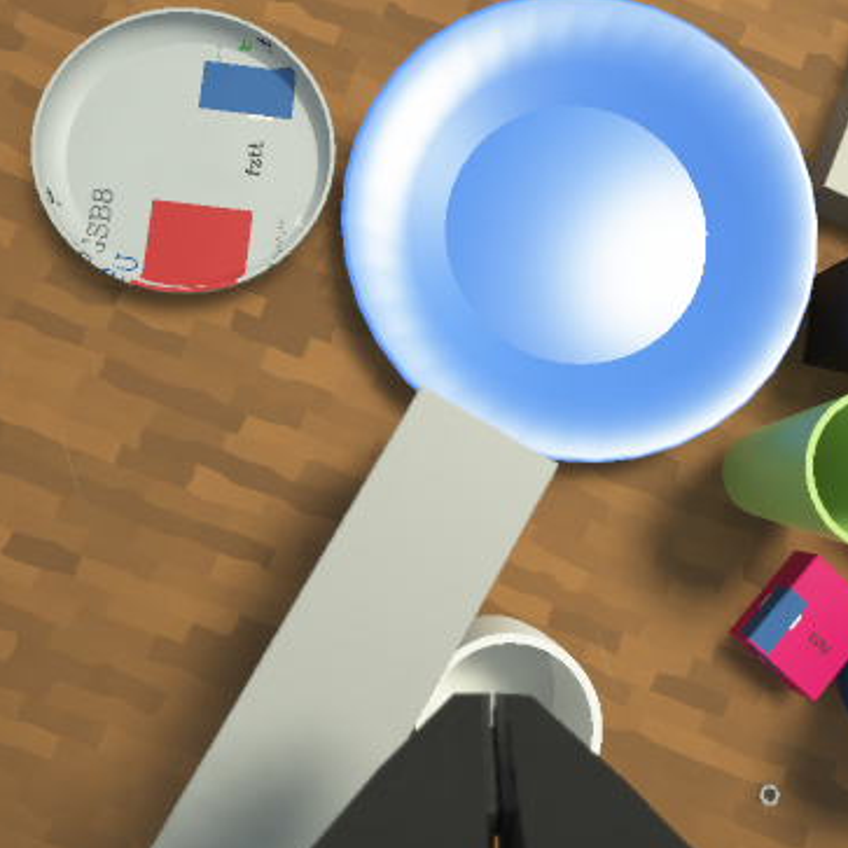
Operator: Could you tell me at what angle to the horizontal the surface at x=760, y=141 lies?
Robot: 21 deg
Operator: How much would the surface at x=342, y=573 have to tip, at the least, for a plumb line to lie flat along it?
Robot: 90 deg
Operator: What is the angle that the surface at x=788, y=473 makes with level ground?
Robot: 84 deg
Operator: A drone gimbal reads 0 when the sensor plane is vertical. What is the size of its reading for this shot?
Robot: 85 deg
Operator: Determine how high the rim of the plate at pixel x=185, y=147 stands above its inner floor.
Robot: 0.013 meters
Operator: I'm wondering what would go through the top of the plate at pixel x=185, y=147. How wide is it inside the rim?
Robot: 0.146 meters
